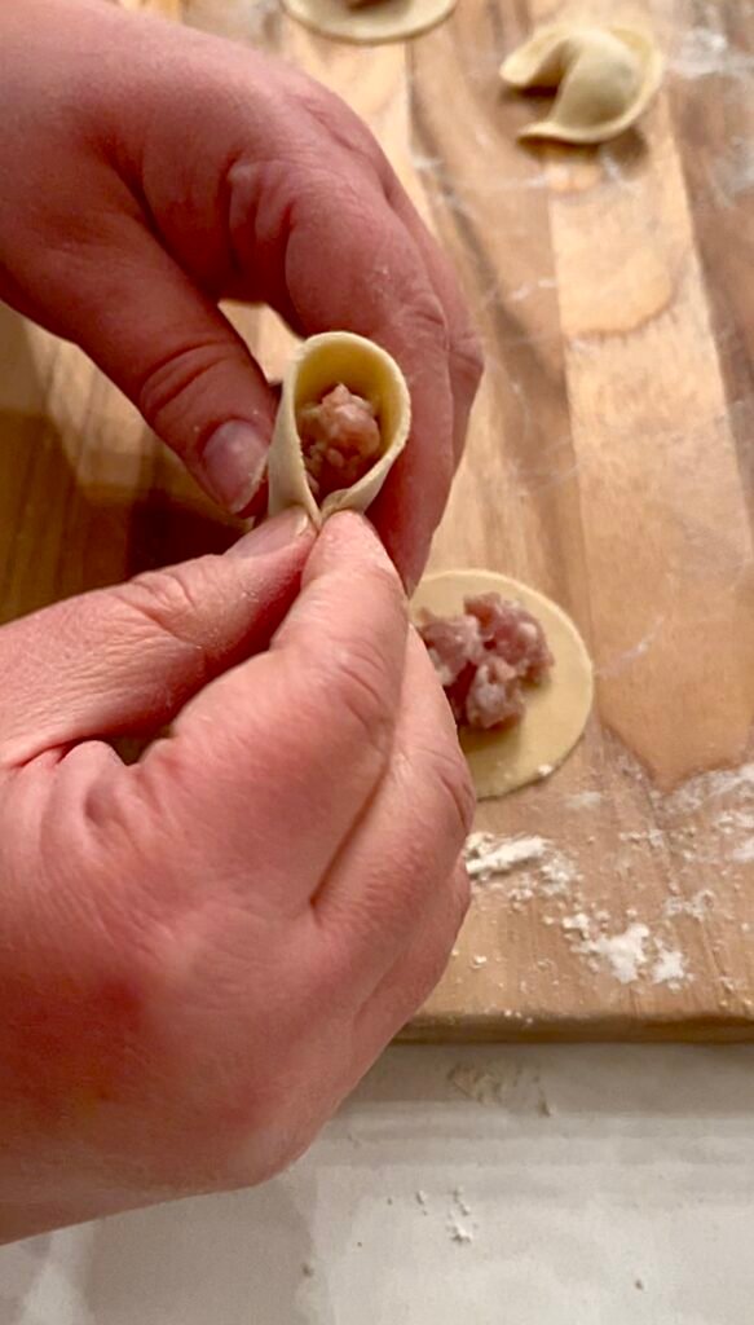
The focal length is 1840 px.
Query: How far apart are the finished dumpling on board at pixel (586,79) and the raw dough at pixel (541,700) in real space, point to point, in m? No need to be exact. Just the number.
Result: 0.24
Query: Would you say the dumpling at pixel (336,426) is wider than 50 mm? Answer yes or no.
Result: No.
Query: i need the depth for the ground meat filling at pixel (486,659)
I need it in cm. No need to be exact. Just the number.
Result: 48
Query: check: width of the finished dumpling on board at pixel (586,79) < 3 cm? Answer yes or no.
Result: No.
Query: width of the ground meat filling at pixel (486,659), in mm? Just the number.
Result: 35
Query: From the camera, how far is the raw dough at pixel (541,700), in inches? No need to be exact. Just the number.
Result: 19
